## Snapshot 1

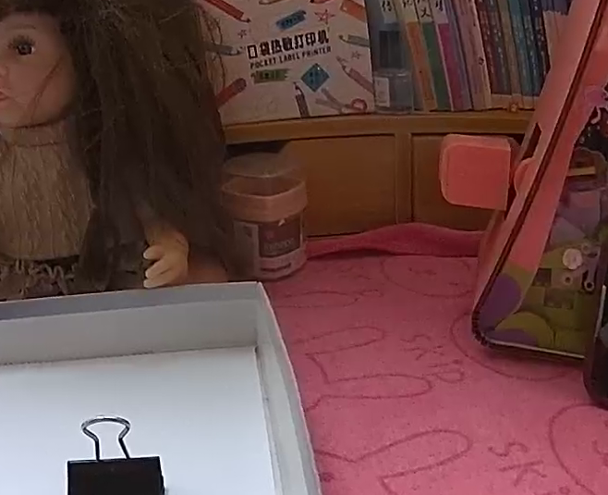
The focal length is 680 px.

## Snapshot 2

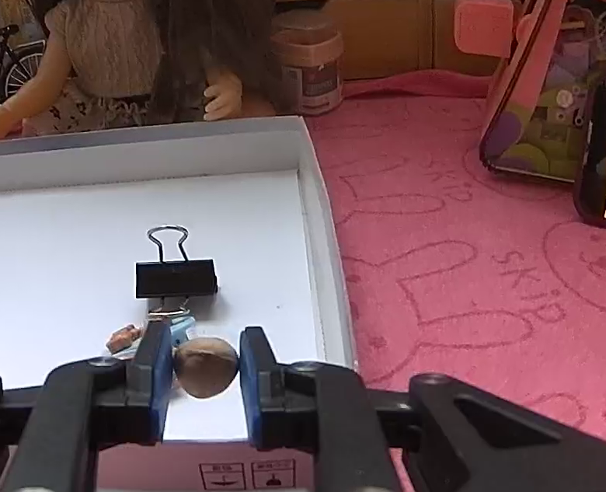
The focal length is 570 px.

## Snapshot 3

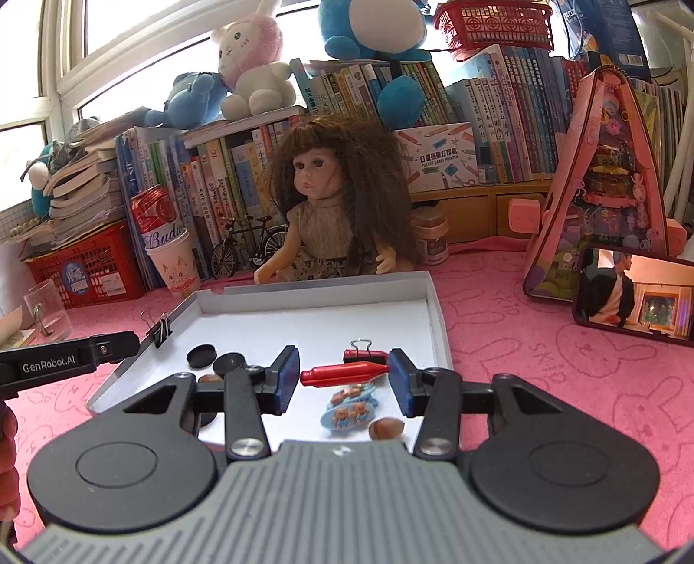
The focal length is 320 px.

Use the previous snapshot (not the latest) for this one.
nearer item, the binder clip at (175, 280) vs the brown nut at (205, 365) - The brown nut
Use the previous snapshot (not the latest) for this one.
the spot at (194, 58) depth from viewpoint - 35.8 centimeters
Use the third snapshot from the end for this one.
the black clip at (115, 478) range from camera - 22.0 centimeters
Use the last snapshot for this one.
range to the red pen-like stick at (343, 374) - 14.2 centimeters
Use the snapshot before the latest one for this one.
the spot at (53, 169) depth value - 33.5 centimeters
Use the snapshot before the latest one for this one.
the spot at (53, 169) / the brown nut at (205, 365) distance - 25.3 centimeters
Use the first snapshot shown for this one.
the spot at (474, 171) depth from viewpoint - 36.3 centimeters
